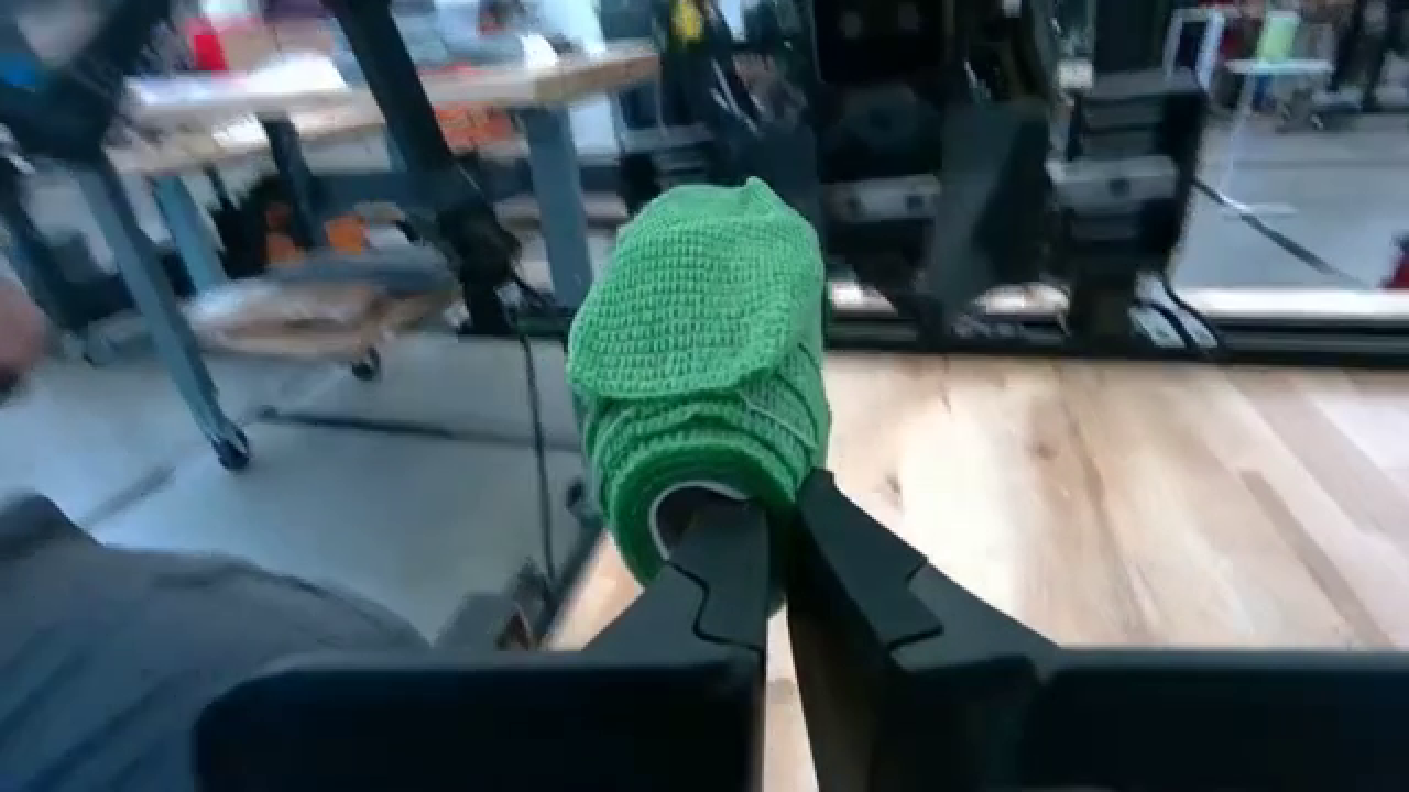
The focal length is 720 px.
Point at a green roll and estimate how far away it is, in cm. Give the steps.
Position in the image: (696, 328)
Opposite edges: (573, 385), (820, 377)
Size in pixels = √((820 - 573)² + (385 - 377)²) = 247 px
Physical size ≈ 3.7 cm
Depth = focal length × physical size / size in pixels = 720 × 3.7 / 247 = 10.8 cm
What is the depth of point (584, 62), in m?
1.403
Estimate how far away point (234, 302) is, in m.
1.988
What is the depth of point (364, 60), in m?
0.641
